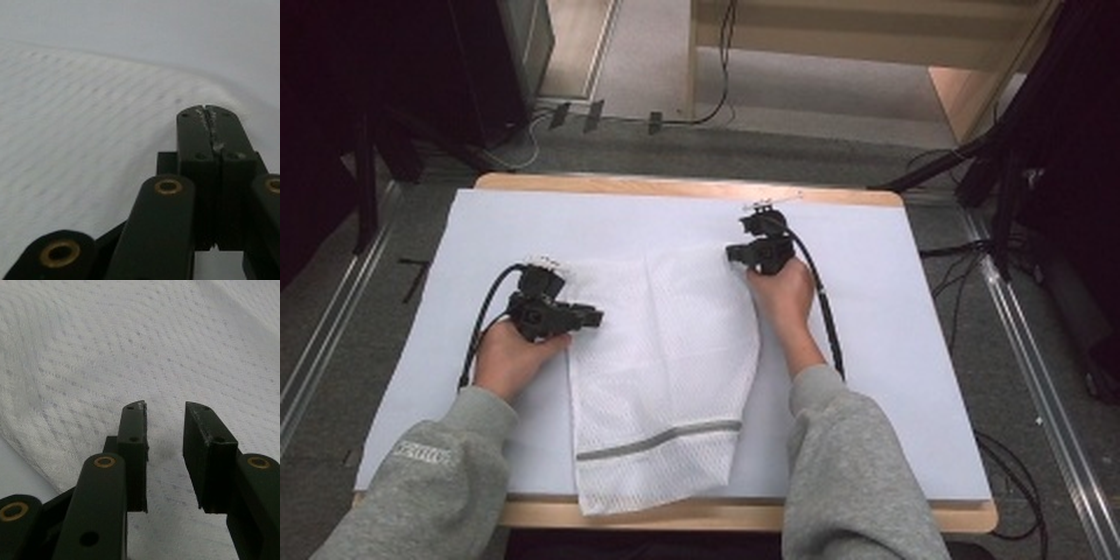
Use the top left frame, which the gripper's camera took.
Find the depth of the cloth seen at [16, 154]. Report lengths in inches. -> 5.9in
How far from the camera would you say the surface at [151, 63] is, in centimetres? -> 14.4cm
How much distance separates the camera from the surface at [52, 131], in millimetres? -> 147mm
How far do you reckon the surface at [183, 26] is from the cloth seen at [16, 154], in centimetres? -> 9.1cm
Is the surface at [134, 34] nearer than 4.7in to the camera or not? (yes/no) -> No
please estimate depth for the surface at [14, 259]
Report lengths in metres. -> 0.127m
